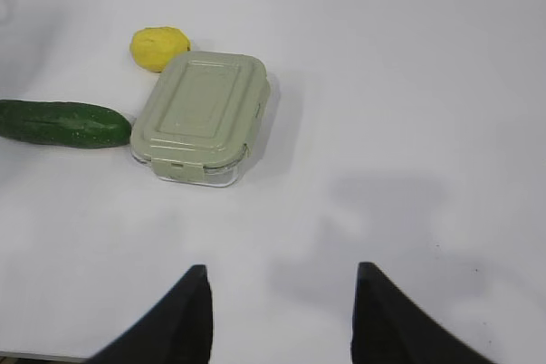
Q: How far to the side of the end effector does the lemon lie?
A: 0.128m left, approximately.
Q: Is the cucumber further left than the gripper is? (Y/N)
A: Y
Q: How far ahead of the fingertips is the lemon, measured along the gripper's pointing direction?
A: Around 0.426m forward.
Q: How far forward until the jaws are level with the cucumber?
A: Roughly 0.331m.
